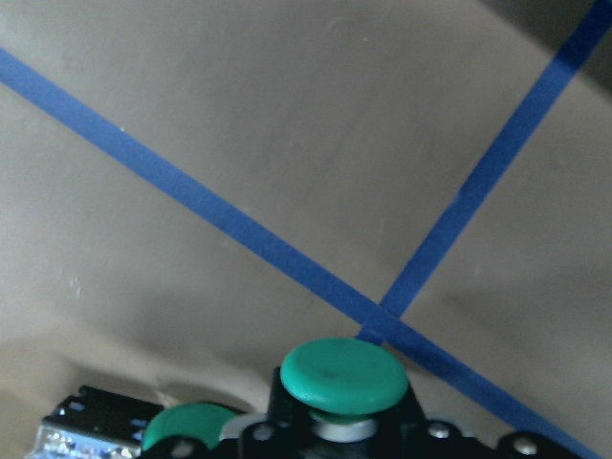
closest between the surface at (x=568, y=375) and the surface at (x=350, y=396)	surface at (x=350, y=396)
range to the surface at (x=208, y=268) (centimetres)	16.3
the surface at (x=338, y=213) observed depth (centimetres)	16.1
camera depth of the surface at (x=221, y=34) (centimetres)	15.5
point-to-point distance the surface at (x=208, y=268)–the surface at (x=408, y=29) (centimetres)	11.1
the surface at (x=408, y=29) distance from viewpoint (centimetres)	15.5
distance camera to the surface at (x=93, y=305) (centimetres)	16.3
